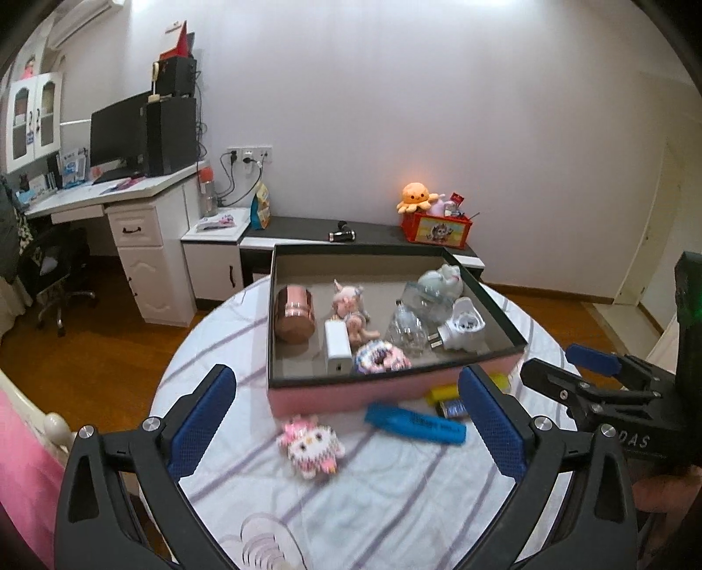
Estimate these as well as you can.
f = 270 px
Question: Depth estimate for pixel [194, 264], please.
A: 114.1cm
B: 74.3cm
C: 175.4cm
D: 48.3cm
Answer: A

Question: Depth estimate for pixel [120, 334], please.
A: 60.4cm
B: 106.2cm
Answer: B

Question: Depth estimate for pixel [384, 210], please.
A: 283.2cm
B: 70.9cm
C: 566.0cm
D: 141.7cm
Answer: D

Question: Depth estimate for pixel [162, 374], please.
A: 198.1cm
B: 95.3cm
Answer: B

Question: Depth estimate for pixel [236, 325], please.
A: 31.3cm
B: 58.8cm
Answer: A

